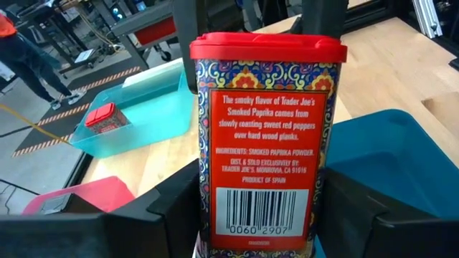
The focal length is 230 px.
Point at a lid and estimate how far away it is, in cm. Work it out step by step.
Location: (220, 46)
Endpoints: (190, 45), (346, 49)
Apparent size = √((346 - 190)² + (49 - 45)²) = 156 px
True size ≈ 4.5 cm
Distance = focal length · true size / apparent size = 230 · 4.5 / 156 = 6.6 cm
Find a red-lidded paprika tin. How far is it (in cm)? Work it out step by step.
Location: (268, 74)
Endpoints: (199, 144), (327, 144)
Apparent size = 327 - 199 = 128 px
True size ≈ 4.0 cm
Distance = focal length · true size / apparent size = 230 · 4.0 / 128 = 7.2 cm
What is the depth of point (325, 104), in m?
0.07
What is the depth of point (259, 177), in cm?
7.4
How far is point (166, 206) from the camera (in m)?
0.06
